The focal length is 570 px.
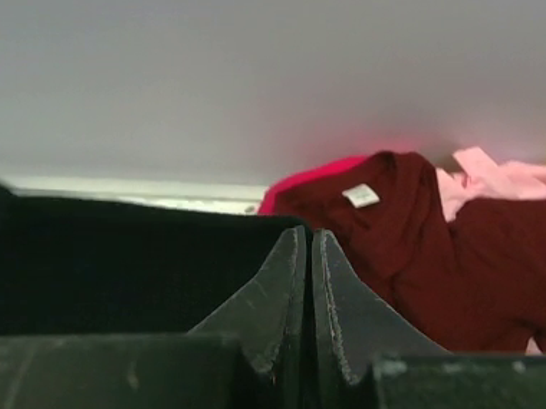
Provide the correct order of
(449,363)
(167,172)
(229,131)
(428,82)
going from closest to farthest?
(449,363)
(428,82)
(229,131)
(167,172)

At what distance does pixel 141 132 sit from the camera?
672 mm

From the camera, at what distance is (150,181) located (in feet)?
2.463

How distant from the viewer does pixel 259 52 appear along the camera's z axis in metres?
0.562

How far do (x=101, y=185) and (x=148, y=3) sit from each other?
296 millimetres

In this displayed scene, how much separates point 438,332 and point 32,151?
52.1 centimetres

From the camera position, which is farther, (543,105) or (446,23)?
(543,105)

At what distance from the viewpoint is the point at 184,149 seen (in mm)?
697

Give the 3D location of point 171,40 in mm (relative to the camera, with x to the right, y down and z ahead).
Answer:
(-99, -161, 556)

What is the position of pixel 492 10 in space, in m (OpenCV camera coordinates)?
(0.204, -0.181, 0.503)

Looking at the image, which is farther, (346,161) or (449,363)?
(346,161)

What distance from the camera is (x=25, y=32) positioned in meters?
0.558

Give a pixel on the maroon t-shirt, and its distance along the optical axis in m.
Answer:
(461, 253), 0.581 m

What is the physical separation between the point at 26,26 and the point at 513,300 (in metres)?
0.545

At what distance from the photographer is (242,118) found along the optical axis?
2.112ft

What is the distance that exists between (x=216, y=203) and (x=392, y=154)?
236 mm

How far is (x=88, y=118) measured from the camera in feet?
2.155

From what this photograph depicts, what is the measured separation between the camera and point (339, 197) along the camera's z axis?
0.632 m
